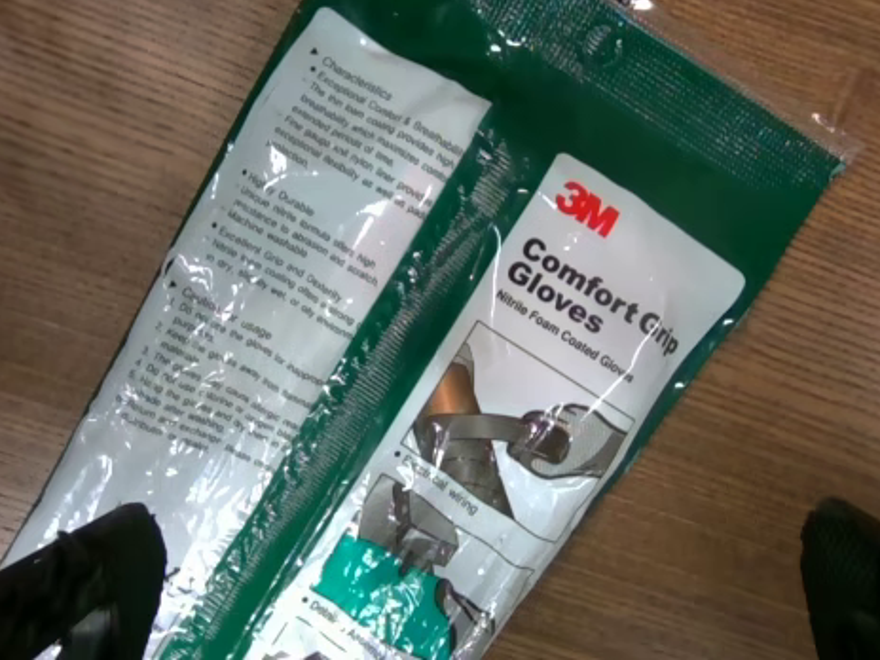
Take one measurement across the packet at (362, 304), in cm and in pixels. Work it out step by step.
Physical span ≈ 12.9 cm
Edges: (199, 193), (615, 476)
Apparent span = √((615 - 199)² + (476 - 193)²) = 503 px
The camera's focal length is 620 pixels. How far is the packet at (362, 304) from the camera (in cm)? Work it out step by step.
Distance from the camera = focal length · physical span / apparent span = 620 · 12.9 / 503 = 15.9 cm
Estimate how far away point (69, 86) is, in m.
0.17
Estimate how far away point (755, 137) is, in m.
0.16
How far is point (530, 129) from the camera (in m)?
0.15
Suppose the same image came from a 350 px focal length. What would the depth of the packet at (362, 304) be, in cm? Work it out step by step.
Distance from the camera = focal length · physical span / apparent span = 350 · 12.9 / 503 = 9.0 cm
